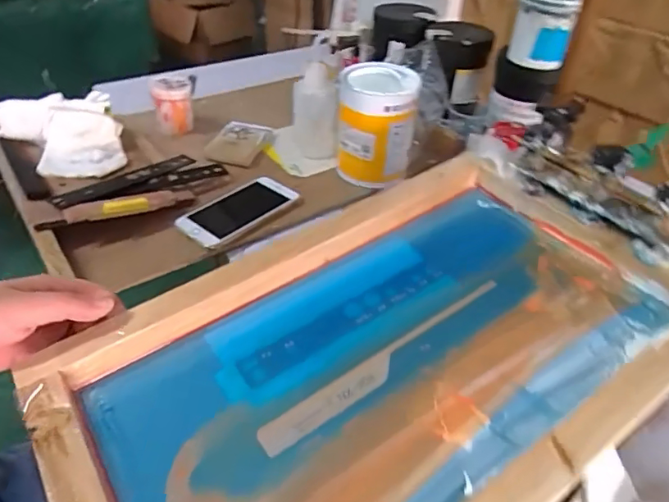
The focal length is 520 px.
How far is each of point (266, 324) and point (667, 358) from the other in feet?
1.013

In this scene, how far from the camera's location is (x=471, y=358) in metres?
0.410

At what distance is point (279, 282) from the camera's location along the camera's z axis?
471 millimetres

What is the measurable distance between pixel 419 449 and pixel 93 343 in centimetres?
25.8

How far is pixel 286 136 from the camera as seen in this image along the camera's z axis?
85.3cm

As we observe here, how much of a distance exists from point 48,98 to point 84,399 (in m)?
0.469

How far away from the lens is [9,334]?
380 millimetres

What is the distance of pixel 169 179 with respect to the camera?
69.3cm

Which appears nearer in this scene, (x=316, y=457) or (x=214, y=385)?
(x=316, y=457)

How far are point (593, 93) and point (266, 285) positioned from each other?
1342mm

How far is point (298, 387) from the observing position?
1.301ft

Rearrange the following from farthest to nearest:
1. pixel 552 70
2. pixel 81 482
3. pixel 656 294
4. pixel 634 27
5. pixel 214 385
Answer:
pixel 634 27 → pixel 552 70 → pixel 656 294 → pixel 214 385 → pixel 81 482

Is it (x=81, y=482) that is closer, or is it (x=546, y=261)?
(x=81, y=482)

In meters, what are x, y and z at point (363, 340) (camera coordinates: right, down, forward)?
(0.025, 0.074, 0.429)

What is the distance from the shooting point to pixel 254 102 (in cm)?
92.7

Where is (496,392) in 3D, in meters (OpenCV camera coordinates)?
(0.122, 0.106, 0.387)

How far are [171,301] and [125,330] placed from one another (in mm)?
42

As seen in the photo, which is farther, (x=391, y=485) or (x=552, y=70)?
(x=552, y=70)

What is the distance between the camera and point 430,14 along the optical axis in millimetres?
938

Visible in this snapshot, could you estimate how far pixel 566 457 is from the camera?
0.324 meters

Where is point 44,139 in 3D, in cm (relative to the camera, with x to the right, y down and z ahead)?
(-38.9, -15.1, 70.0)

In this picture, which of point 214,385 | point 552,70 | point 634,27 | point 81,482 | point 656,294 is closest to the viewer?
point 81,482

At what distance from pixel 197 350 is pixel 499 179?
354mm
